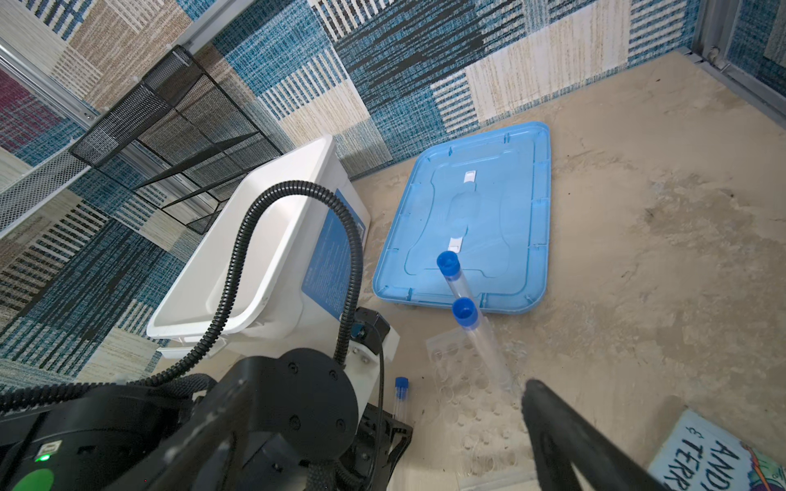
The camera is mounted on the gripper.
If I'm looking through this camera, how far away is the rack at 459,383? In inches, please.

Maybe 12.2 inches.

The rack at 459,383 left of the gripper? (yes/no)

no

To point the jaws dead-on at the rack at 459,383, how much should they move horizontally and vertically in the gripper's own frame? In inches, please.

It's 3.2 inches to the right and 7.3 inches down.

